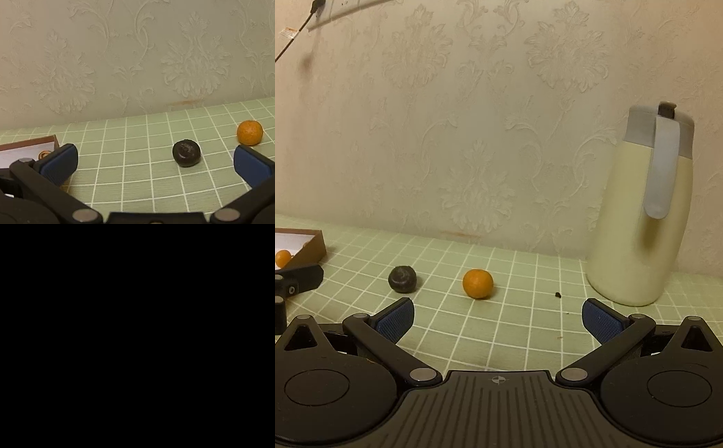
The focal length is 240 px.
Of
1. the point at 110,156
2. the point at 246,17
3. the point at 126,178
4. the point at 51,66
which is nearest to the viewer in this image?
the point at 126,178

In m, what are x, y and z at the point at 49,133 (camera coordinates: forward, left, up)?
(0.452, 0.175, -0.045)

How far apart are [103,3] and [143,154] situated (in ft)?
0.90

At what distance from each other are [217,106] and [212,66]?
0.08 meters

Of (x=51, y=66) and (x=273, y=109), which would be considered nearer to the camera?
(x=273, y=109)

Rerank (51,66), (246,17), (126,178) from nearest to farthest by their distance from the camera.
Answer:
(126,178) → (246,17) → (51,66)

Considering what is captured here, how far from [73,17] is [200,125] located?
0.30m

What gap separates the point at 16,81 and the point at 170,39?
1.092 feet

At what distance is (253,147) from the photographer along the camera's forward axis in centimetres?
33.0

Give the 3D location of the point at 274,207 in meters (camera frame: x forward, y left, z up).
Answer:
(0.060, -0.040, -0.030)

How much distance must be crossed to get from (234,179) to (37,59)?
414 mm

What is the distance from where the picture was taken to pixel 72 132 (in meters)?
0.45

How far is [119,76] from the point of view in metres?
0.47

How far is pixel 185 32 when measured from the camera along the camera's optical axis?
0.43 m

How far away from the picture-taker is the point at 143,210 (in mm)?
268

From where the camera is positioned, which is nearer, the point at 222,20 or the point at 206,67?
the point at 222,20

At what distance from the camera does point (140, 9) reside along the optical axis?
1.344 ft

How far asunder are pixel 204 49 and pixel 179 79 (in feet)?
0.26

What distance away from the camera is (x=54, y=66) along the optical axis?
45.7 centimetres

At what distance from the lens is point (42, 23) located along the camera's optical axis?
16.51 inches

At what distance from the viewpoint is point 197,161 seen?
12.58 inches

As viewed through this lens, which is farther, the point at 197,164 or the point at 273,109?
the point at 273,109

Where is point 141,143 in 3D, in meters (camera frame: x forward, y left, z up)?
(0.391, -0.007, -0.051)
